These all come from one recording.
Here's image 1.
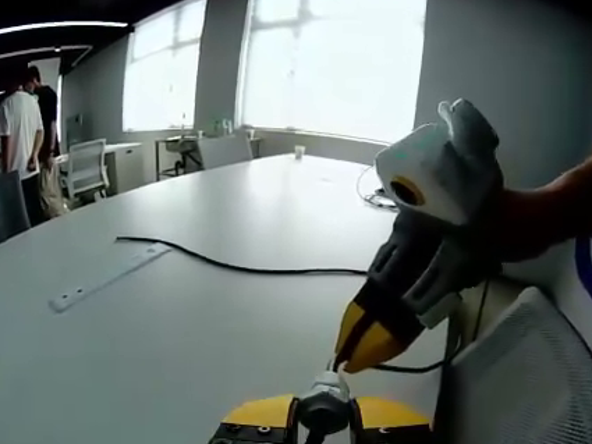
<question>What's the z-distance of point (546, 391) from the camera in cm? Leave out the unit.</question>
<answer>15.8</answer>
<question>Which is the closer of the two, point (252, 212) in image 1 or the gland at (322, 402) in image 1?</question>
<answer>gland at (322, 402) in image 1</answer>
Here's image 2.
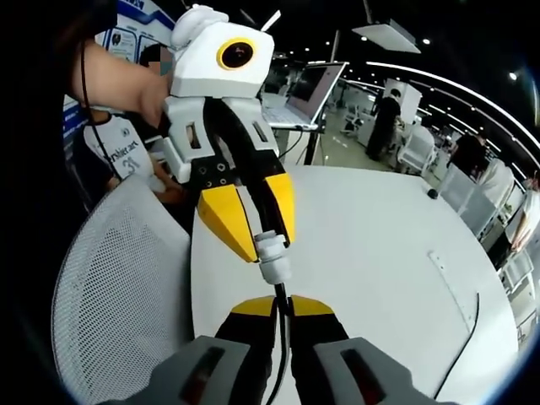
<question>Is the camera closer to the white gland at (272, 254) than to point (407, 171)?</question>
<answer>Yes</answer>
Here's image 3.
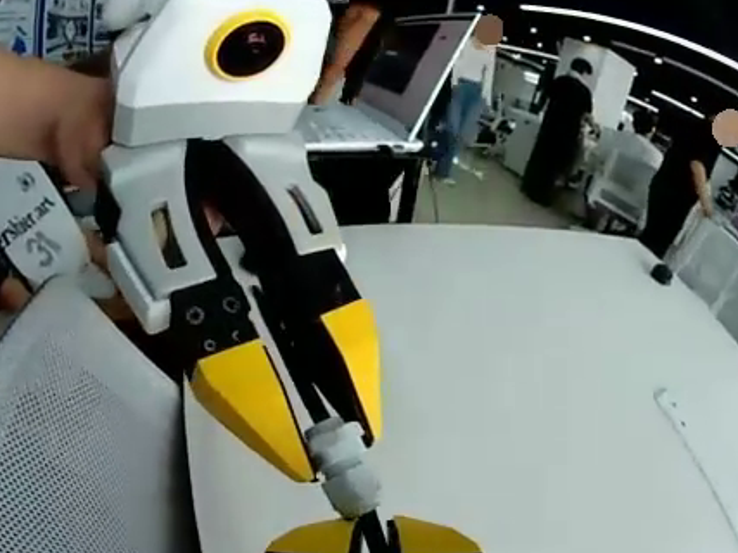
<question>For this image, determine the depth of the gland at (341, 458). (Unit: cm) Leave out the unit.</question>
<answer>10.2</answer>
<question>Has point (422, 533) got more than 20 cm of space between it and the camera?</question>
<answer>No</answer>
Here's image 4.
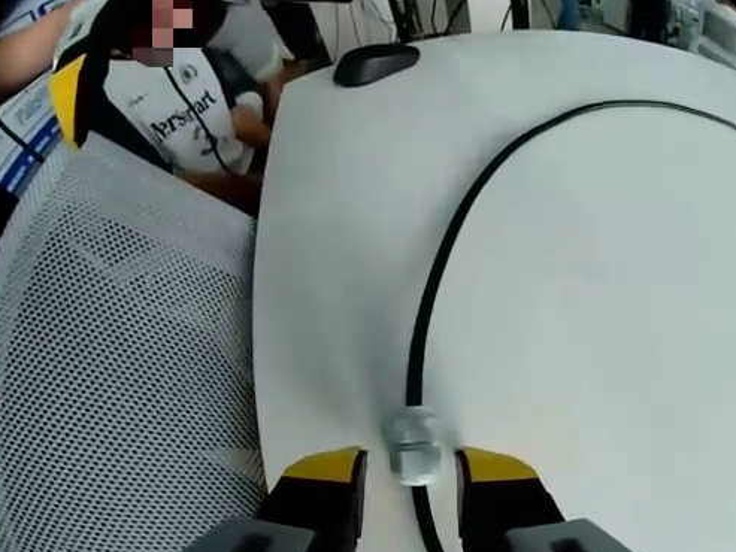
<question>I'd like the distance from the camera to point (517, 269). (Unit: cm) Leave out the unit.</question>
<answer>14.7</answer>
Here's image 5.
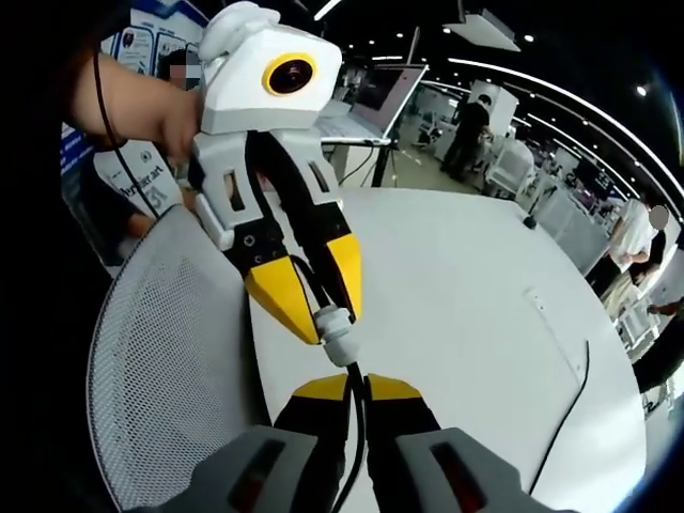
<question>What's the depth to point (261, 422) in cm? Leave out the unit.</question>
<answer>20.5</answer>
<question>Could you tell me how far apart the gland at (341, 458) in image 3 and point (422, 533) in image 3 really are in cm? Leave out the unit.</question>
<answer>3.4</answer>
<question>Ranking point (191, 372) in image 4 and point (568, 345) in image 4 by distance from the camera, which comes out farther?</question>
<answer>point (191, 372) in image 4</answer>
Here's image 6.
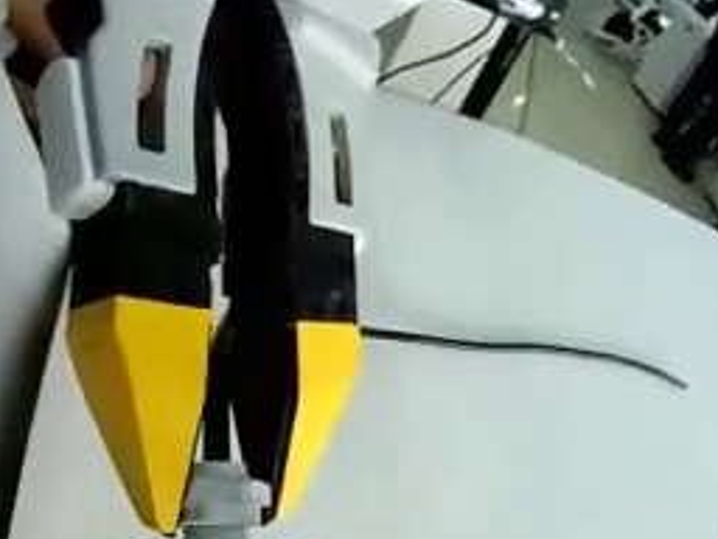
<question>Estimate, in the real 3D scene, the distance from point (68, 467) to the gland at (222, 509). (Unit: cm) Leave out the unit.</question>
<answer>18.3</answer>
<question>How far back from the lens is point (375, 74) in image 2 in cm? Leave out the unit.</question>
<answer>374.4</answer>
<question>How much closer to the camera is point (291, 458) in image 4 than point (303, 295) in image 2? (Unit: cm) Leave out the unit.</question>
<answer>13.0</answer>
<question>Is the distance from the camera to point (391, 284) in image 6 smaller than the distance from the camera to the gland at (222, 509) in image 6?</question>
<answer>No</answer>
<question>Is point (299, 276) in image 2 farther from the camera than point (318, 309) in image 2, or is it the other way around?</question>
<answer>point (299, 276) in image 2</answer>
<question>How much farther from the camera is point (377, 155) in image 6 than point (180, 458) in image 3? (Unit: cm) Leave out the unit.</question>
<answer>25.1</answer>
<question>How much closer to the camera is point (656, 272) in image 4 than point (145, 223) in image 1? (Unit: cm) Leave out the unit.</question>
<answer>64.4</answer>
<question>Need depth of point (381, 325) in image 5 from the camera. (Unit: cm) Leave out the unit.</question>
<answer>32.0</answer>
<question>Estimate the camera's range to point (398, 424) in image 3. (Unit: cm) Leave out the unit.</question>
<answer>31.3</answer>
